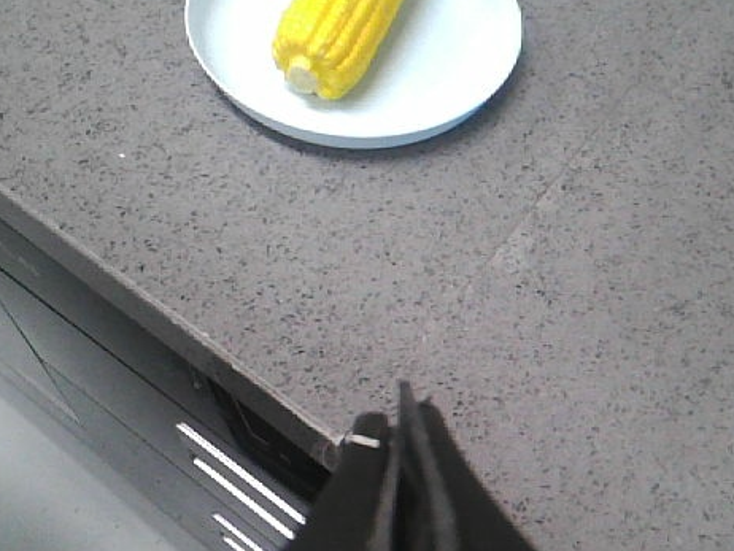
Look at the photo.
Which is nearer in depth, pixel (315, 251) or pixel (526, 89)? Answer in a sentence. Pixel (315, 251) is nearer the lens.
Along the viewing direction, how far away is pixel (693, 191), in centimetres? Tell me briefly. Looks like 40 cm.
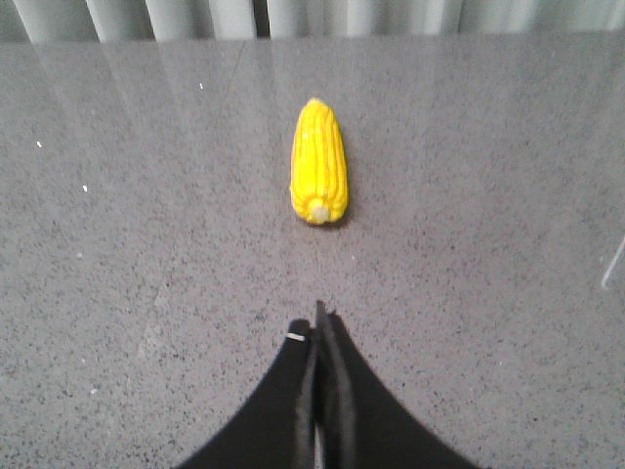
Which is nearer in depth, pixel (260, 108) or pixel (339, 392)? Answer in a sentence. Pixel (339, 392) is nearer the lens.
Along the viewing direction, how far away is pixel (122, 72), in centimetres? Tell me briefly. Looks like 65 cm.
